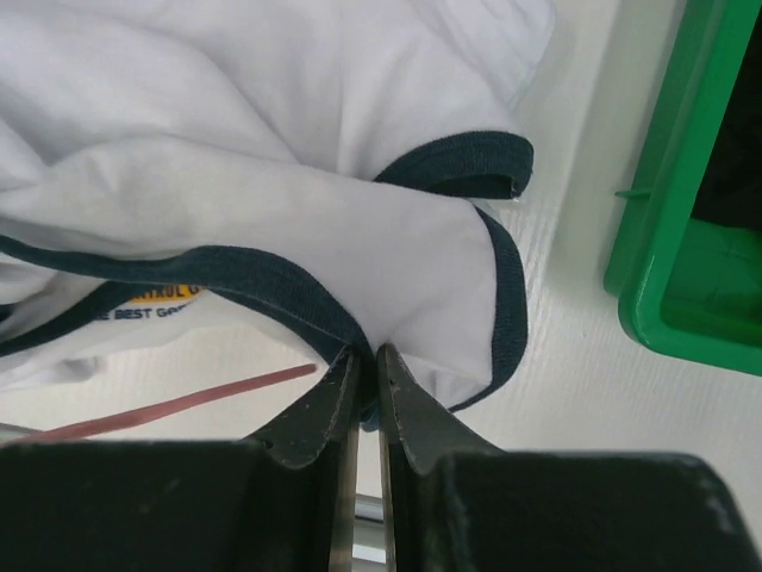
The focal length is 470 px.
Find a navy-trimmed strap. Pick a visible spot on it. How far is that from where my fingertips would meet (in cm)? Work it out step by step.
Where the fingertips would meet: at (369, 353), depth: about 14.9 cm
Navy-trimmed strap: at (474, 163), depth: about 18.1 cm
Forward = object depth - fingertip depth = 18.1 - 14.9 = 3.2 cm
Right of the fingertips: about 4.0 cm
Down from the fingertips: about -6.9 cm
Straight-line distance = sqrt(forward^2 + right^2 + down^2) = sqrt(3.2^2 + 4.0^2 + (-6.9)^2) = 8.6 cm
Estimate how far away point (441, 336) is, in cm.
15.5
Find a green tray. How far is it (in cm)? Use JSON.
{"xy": [684, 274], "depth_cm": 23.7}
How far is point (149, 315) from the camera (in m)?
0.22
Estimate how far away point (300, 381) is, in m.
0.25
